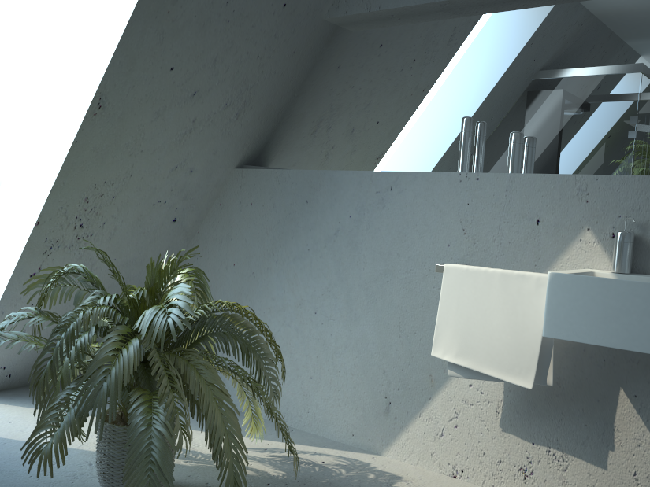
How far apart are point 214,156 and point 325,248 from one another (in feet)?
2.38

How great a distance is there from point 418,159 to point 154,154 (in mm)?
1175

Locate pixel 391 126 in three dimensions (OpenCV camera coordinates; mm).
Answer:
(297, -521, 3129)

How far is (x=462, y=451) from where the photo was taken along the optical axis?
278cm

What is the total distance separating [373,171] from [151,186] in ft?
3.43

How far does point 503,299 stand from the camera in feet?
8.09

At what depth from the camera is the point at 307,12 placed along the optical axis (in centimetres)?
313

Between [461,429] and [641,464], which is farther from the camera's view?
[461,429]

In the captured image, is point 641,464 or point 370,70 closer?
point 641,464

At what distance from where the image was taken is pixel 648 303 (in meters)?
2.00

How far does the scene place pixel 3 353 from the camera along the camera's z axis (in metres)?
3.41

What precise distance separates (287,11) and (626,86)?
1413 mm

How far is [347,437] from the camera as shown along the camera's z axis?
3.12 metres

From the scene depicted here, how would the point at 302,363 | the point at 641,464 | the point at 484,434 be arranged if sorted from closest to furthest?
the point at 641,464
the point at 484,434
the point at 302,363

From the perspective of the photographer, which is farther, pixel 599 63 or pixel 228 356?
pixel 228 356

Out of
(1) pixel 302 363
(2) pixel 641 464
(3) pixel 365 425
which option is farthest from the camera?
(1) pixel 302 363

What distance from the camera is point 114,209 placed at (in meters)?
3.21

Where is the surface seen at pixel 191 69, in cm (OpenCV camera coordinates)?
(-56, -73, 293)

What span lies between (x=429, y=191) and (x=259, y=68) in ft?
3.19

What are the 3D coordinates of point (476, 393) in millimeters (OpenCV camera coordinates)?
(595, 592, 2744)

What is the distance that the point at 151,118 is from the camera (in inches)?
117

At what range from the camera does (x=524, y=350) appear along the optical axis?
2.42 meters

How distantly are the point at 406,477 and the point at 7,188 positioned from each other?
2134 millimetres
